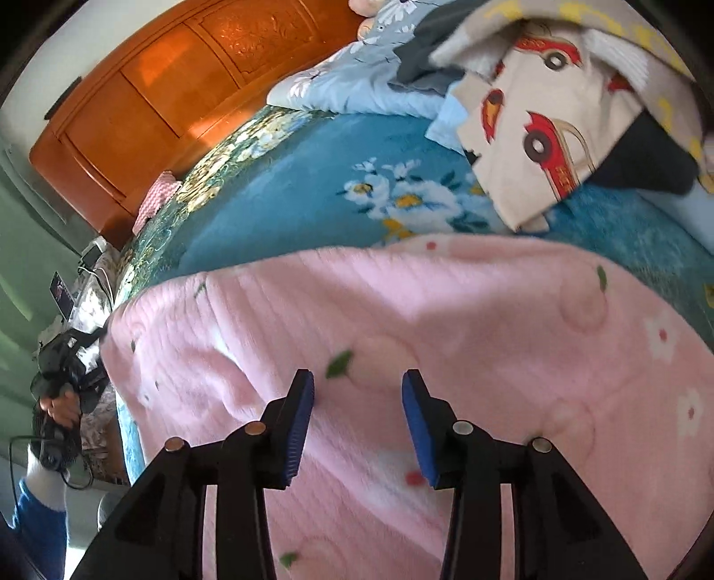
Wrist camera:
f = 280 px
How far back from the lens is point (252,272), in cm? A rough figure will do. 18
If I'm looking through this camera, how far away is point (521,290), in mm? 131
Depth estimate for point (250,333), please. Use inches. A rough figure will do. 6
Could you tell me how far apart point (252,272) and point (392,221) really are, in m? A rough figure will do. 0.13
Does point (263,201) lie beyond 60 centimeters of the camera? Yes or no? no
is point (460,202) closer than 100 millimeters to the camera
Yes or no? no
